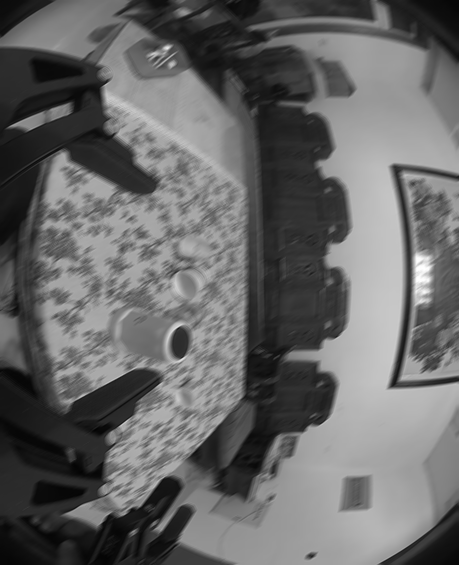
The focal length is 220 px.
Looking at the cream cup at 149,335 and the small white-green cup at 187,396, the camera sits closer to the cream cup.
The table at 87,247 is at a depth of 30.9cm.
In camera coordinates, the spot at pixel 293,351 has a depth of 158.7cm.
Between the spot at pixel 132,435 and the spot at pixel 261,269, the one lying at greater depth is the spot at pixel 261,269.
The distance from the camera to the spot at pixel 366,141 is 124.1cm.
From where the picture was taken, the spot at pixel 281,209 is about 151.6cm away.
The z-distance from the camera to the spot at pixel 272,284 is 154.2cm.
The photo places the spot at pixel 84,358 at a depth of 29.9cm.
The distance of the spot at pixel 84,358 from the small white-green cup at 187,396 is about 29.5cm.
